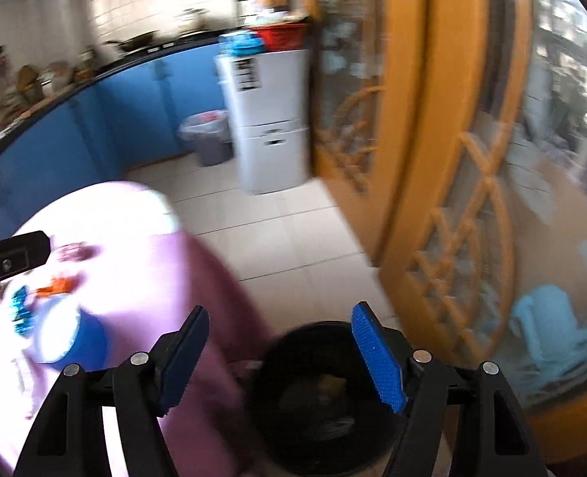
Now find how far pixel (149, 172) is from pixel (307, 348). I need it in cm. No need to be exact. Around 166 cm.
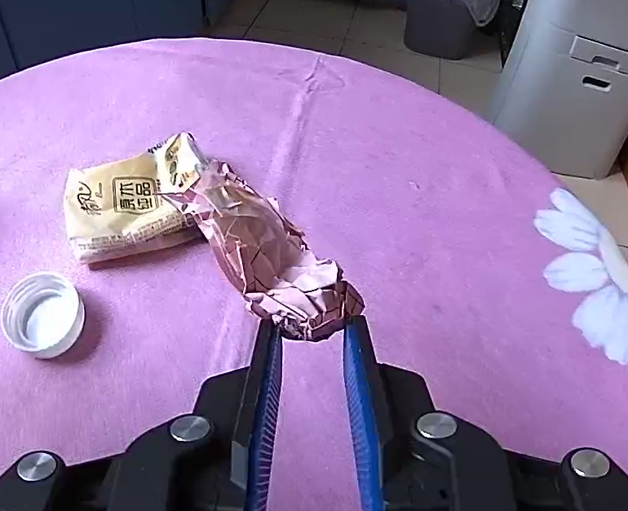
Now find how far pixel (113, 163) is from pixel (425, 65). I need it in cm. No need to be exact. Around 128 cm.
